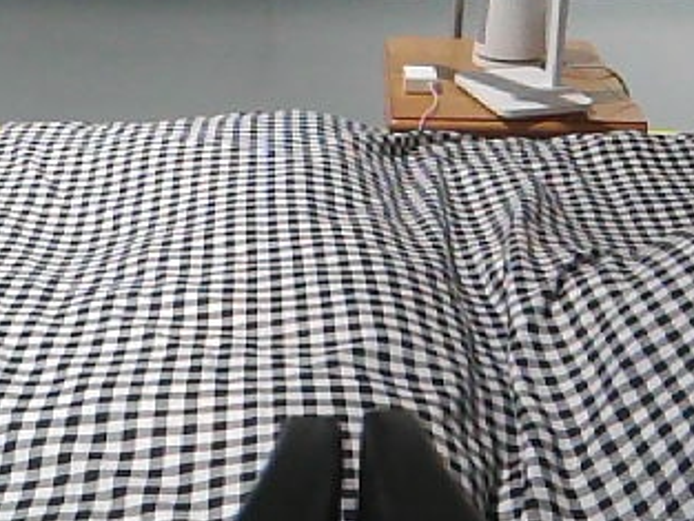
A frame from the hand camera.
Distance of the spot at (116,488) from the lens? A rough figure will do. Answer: 28 in.
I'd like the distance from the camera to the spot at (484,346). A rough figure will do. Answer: 38 in.
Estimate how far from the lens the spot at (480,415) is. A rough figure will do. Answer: 34 in.
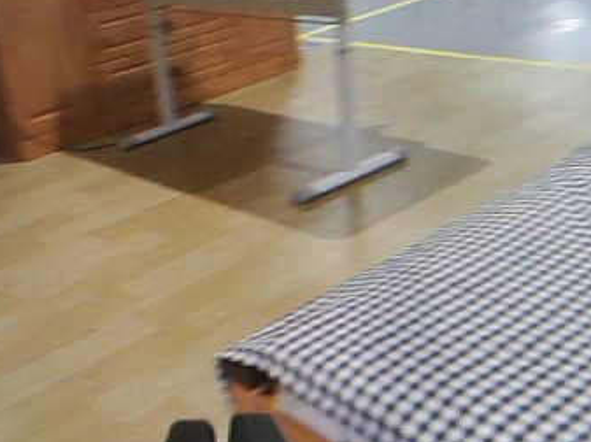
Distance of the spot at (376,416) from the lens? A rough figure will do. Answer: 35 in.
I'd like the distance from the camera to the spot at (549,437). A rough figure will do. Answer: 33 in.
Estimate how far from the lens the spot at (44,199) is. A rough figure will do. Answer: 116 in.
